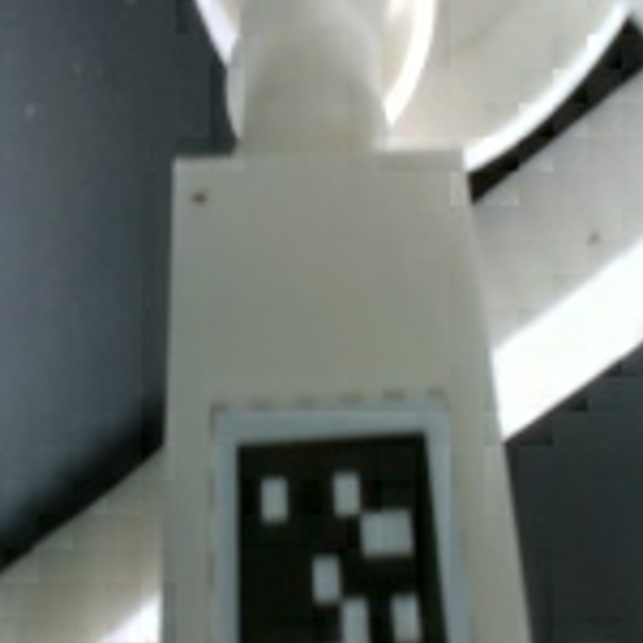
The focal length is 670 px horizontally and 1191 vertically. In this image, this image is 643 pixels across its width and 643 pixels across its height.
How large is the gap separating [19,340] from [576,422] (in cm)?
17.5

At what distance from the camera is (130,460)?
0.652 feet

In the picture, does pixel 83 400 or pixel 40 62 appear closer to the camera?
pixel 40 62

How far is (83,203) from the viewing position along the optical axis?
6.47 inches

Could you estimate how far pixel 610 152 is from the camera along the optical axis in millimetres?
176

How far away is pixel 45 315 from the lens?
174mm

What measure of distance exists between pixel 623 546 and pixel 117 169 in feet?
0.673

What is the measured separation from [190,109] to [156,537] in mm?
69

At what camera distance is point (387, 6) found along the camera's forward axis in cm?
13.9

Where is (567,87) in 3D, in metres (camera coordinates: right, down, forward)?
(0.050, -0.027, 0.142)

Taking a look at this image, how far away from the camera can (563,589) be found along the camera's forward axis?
0.268 m

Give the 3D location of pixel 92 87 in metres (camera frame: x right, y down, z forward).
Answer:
(-0.053, -0.030, 0.154)

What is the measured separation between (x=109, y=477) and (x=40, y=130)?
0.068 m

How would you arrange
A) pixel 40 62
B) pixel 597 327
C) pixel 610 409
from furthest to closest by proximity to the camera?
pixel 610 409, pixel 597 327, pixel 40 62

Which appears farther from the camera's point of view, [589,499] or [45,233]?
[589,499]

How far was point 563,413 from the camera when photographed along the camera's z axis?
0.229 m

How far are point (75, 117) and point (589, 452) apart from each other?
179 mm

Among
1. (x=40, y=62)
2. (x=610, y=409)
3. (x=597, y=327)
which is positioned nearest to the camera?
(x=40, y=62)

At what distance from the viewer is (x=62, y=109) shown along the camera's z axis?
15.4 cm

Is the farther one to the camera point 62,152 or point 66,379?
point 66,379

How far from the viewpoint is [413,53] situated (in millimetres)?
133

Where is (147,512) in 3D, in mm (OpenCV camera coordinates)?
(-50, 31, 191)
